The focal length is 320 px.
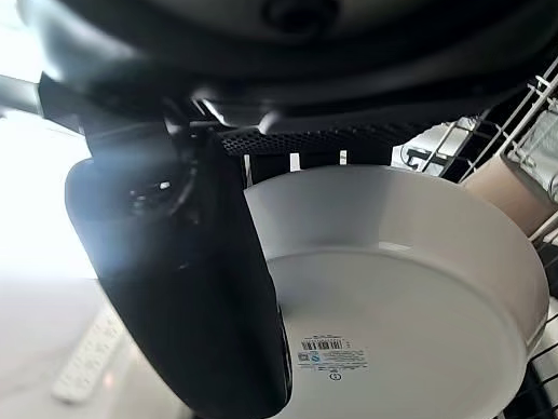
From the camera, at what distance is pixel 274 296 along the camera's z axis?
0.079 metres

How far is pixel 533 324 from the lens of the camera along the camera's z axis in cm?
10.1

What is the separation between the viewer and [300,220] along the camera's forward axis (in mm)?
89

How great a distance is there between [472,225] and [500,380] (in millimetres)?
58

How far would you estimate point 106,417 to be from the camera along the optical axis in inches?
23.36

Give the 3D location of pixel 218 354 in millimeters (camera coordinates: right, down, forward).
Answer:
(-13, 31, 68)

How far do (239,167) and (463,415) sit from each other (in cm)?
13.3

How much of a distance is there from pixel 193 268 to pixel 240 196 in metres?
0.018

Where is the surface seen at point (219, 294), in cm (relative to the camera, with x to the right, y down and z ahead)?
(-1.2, 1.6, 6.1)

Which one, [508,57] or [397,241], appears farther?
[397,241]

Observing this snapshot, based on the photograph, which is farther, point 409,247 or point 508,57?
point 409,247

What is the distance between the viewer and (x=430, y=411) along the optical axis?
0.427 feet

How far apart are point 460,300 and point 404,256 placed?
2.4cm

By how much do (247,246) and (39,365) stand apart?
0.792 m

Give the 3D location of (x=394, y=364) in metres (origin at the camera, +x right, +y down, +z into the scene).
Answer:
(0.041, 0.055, 0.111)

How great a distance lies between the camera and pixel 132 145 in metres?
0.054

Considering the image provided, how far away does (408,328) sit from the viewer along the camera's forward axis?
0.098 m

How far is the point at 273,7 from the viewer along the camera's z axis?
0.044 metres

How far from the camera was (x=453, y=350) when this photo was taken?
0.333ft

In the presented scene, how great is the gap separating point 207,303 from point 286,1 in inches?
1.96

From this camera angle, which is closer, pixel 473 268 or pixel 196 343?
pixel 196 343
